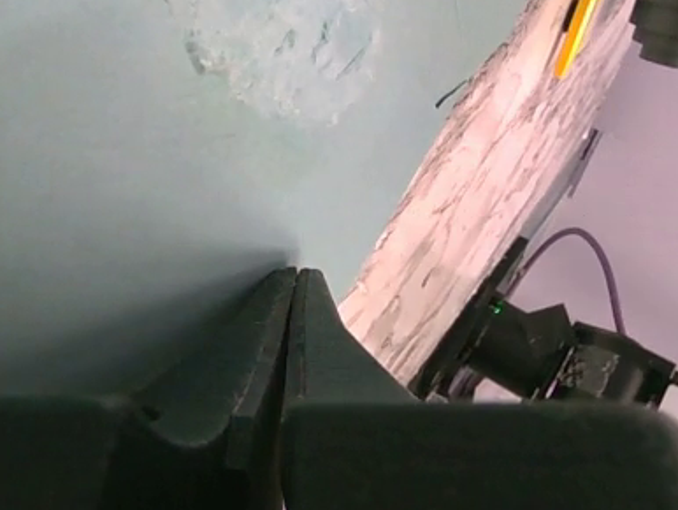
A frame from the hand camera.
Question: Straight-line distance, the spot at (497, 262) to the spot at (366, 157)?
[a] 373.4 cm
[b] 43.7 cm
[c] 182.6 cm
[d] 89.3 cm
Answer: b

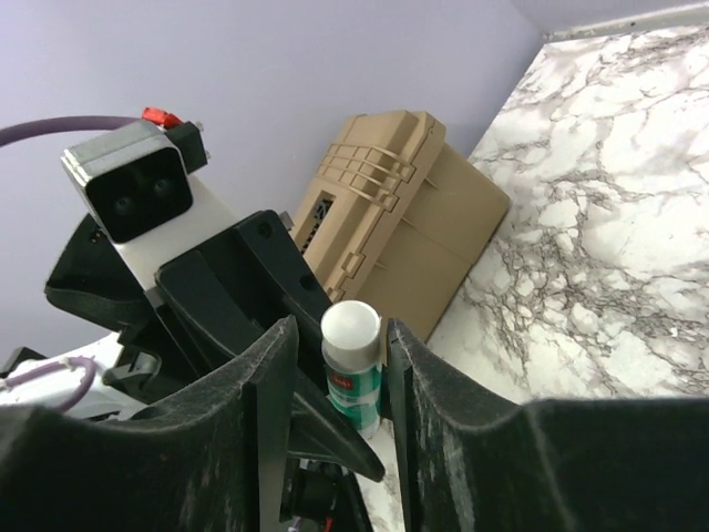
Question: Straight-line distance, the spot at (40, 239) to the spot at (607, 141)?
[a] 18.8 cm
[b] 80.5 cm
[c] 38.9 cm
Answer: b

